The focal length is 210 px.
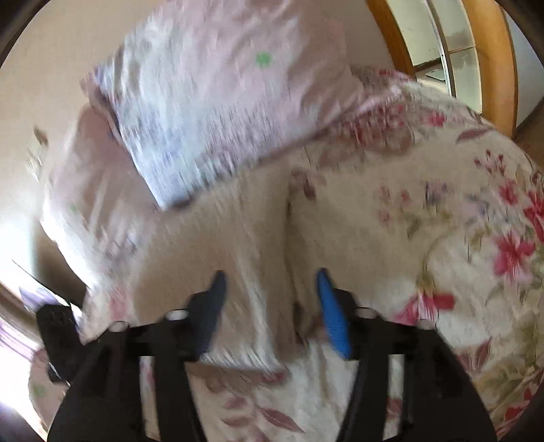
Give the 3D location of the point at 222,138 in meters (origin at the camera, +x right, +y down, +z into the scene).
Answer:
(-0.069, -0.116, 0.273)

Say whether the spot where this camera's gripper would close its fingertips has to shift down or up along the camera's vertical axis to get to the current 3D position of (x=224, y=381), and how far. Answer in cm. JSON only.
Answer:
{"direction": "down", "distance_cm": 11.4}

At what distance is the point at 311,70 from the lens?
8.82 inches

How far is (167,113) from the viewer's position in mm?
265

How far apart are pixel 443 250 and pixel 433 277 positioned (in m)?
0.024

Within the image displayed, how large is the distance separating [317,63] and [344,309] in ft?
0.964

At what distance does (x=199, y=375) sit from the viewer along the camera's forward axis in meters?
0.165

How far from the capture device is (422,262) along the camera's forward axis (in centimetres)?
12.2

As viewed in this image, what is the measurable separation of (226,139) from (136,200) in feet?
0.843

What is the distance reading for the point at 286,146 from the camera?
0.946 ft

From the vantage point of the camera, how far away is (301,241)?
0.198 m

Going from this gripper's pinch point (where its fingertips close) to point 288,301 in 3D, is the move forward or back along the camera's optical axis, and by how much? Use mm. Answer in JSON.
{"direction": "forward", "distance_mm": 32}

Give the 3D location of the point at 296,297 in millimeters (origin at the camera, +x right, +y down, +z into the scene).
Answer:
(21, 64, 166)

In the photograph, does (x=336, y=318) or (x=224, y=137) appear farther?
(x=224, y=137)

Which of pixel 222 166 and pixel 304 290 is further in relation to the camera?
pixel 222 166

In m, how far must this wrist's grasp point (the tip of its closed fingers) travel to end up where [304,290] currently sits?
0.051

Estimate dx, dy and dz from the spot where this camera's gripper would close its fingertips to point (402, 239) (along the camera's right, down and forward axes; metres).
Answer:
(0.103, -0.022, 0.013)

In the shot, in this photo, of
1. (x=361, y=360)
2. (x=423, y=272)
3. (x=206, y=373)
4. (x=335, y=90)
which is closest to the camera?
(x=361, y=360)

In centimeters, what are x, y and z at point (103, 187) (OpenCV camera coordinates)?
(-36.3, -7.2, 34.0)

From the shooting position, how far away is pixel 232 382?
0.479 feet

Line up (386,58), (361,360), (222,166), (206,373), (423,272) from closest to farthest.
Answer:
1. (361,360)
2. (423,272)
3. (206,373)
4. (222,166)
5. (386,58)

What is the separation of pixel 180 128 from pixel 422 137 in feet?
1.068

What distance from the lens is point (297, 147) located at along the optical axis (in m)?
0.292

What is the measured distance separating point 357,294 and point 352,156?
0.523 ft

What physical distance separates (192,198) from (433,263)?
1.162 ft

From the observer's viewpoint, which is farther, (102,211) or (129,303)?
(102,211)

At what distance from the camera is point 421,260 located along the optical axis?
0.124 metres
